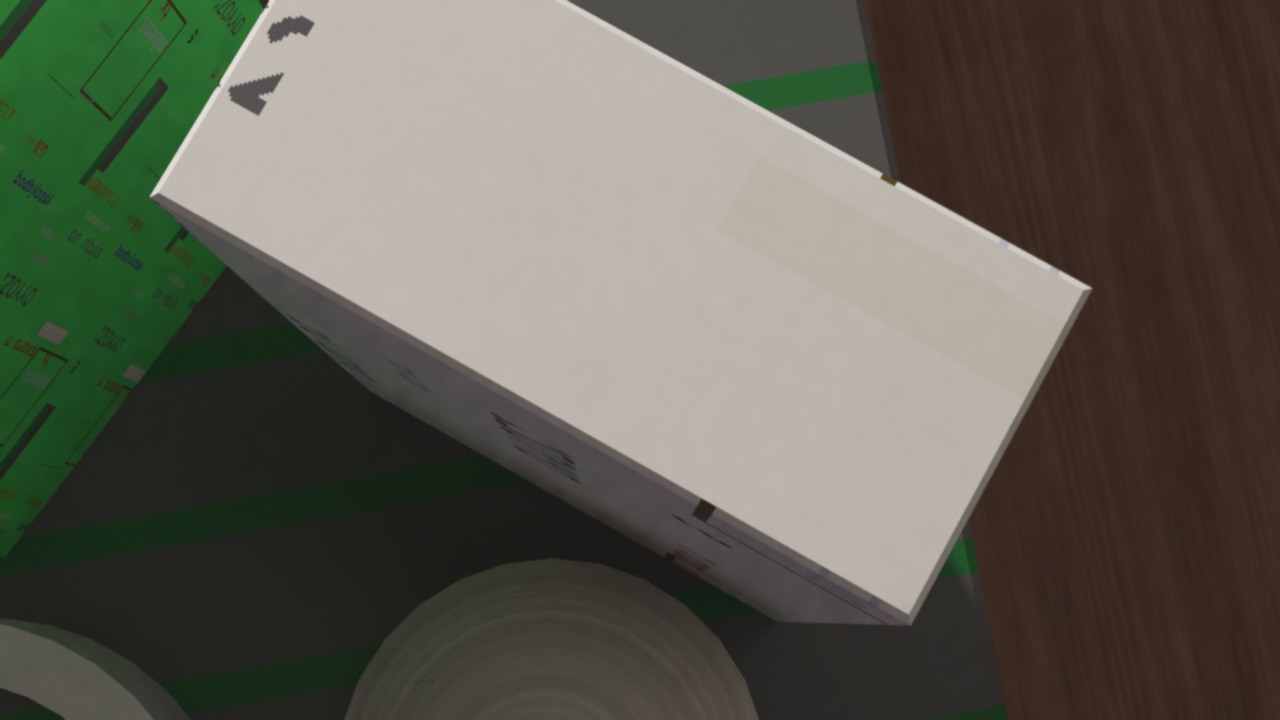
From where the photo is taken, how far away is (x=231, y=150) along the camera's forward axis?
19.6 centimetres

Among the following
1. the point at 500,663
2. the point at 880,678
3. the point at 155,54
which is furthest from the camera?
the point at 880,678

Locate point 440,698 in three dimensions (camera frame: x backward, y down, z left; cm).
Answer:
(-29.4, 5.2, 3.0)

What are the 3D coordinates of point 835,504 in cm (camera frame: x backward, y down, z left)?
(-19.1, 1.4, -1.9)

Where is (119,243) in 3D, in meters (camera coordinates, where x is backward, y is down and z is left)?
(-0.308, -0.019, 0.083)

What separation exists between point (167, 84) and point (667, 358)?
12.3 cm

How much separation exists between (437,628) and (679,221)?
0.419 ft

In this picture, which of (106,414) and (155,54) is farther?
(106,414)

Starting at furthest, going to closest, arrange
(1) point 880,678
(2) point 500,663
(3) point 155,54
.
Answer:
(1) point 880,678 > (2) point 500,663 > (3) point 155,54

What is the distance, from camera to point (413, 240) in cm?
19.5

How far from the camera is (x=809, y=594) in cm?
23.0

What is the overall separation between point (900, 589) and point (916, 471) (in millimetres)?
12

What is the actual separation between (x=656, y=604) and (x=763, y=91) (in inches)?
4.43

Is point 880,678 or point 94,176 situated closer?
point 94,176

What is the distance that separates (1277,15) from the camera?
120.4 cm

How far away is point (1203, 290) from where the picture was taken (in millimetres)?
1181

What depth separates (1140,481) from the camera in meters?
1.17

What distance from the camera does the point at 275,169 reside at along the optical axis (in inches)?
7.69

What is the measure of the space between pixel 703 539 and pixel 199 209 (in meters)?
0.08

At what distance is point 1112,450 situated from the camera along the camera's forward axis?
1167 mm

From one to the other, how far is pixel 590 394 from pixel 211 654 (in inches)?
7.41

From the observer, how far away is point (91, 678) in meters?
0.33

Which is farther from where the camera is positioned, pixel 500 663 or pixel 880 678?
pixel 880 678
